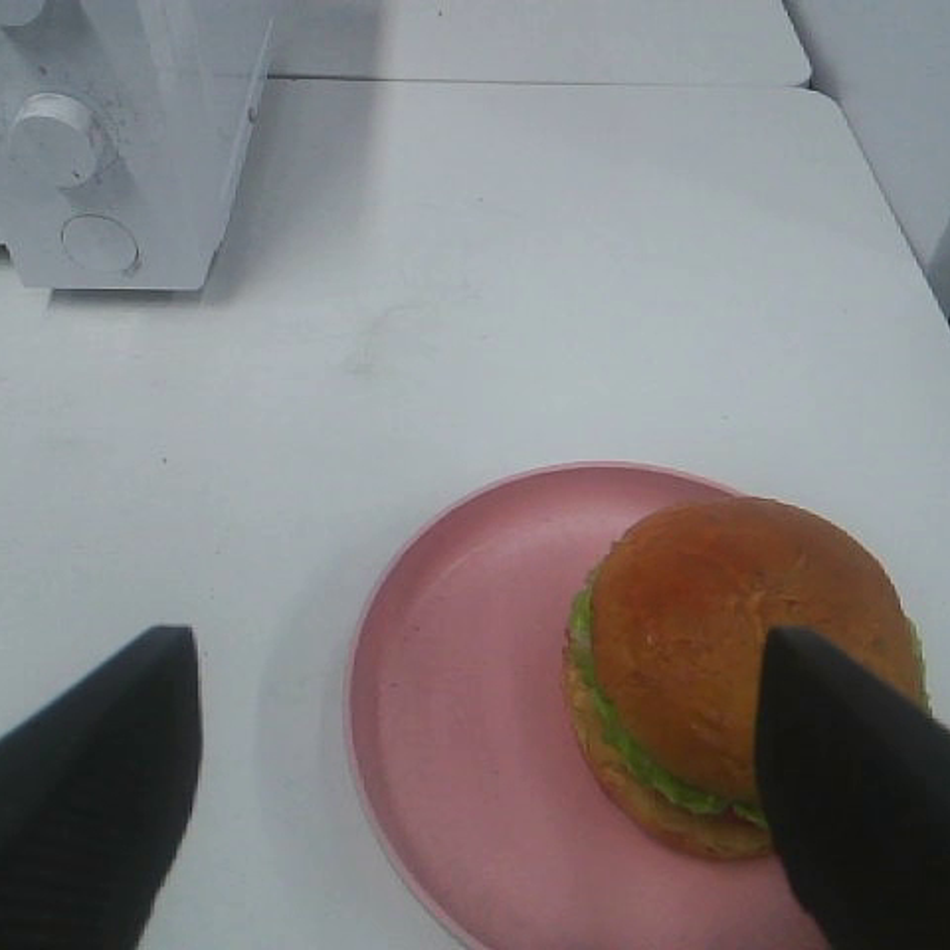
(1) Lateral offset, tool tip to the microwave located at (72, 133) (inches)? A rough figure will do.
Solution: Left by 7 inches
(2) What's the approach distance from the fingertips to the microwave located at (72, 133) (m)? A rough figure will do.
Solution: 0.35 metres
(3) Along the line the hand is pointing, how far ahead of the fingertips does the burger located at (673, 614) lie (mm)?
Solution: 162 millimetres
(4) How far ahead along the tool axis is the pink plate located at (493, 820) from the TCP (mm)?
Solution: 175 millimetres
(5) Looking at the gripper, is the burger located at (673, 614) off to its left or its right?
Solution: Right
